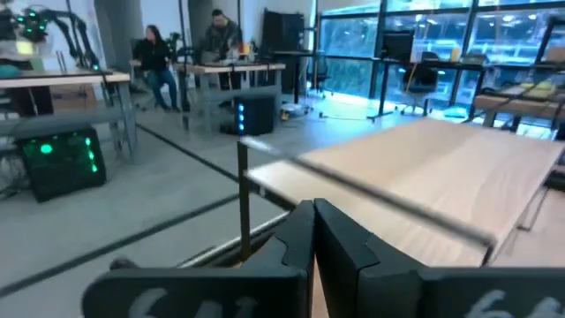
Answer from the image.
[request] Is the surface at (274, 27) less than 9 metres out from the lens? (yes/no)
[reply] yes
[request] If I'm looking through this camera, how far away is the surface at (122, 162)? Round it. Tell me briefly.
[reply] It's roughly 2.8 metres from the lens.
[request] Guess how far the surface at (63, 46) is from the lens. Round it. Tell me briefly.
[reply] The depth is 2.5 metres.
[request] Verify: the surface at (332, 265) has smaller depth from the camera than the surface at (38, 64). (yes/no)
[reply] yes
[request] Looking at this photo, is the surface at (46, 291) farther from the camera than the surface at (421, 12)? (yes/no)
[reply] no
